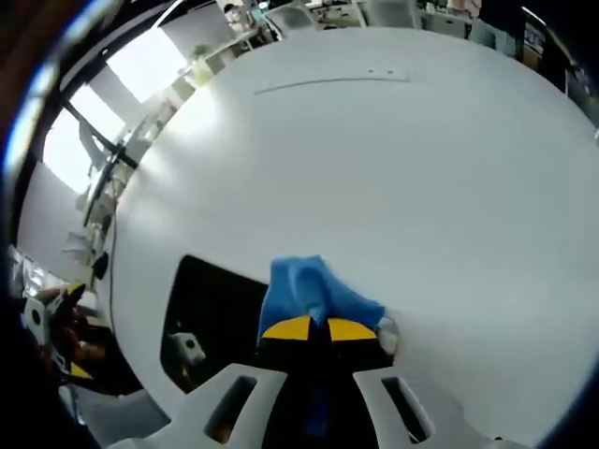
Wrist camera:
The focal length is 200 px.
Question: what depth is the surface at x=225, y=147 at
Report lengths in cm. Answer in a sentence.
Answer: Along the camera's viewing axis, the surface at x=225, y=147 is 26.4cm out.

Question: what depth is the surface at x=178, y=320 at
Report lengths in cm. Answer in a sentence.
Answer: Along the camera's viewing axis, the surface at x=178, y=320 is 16.4cm out.

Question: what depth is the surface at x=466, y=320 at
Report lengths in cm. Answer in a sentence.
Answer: Along the camera's viewing axis, the surface at x=466, y=320 is 9.9cm out.

